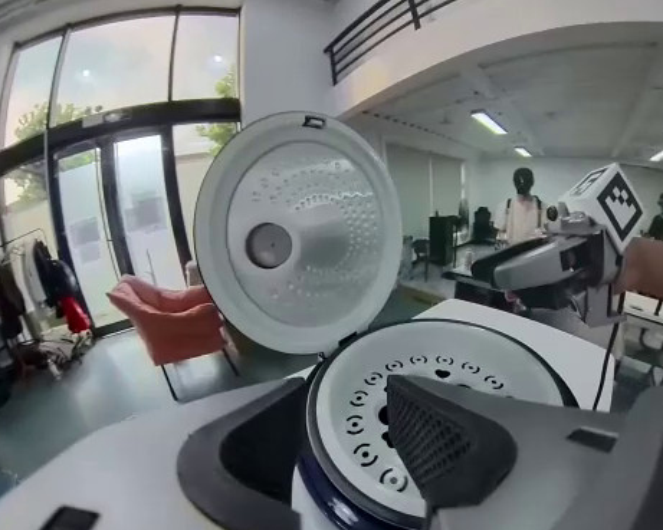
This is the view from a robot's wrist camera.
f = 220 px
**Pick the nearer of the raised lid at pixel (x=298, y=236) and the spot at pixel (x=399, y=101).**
The raised lid at pixel (x=298, y=236) is in front.

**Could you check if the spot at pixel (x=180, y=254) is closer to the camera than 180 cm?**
no

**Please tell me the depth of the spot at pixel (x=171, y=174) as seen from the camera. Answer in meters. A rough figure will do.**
Approximately 2.18 m.

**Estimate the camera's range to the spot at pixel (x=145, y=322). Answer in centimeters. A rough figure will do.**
About 107 cm from the camera.

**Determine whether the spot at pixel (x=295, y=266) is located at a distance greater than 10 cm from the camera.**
yes

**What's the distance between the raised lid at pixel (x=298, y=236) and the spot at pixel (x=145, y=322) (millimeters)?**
It's about 1414 mm.

